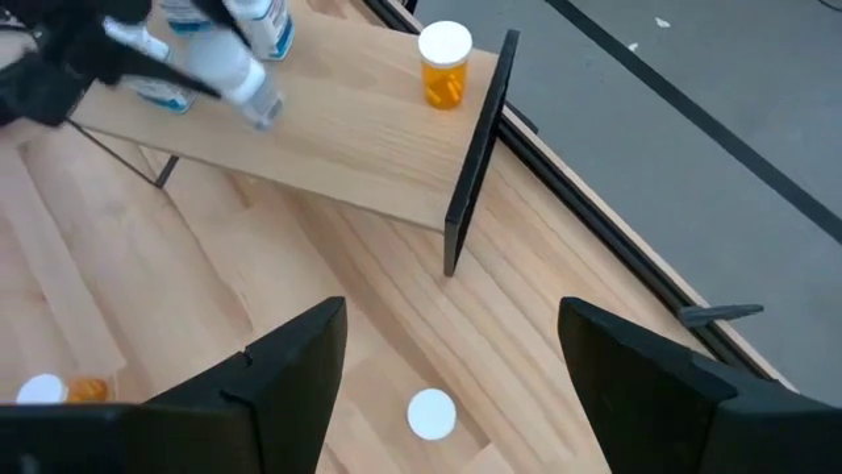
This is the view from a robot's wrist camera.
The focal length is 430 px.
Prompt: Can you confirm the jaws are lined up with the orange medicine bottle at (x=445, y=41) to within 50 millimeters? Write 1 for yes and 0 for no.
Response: 0

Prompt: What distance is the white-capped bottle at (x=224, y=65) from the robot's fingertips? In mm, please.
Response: roughly 260 millimeters

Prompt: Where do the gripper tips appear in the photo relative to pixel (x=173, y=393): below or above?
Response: above

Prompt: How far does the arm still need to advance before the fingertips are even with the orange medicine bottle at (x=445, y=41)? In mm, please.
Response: roughly 289 millimeters

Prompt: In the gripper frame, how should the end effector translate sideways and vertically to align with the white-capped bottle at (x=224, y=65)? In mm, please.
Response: 140 millimeters to the left, then 65 millimeters up

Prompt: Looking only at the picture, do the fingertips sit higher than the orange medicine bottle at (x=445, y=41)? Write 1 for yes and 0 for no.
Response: 0

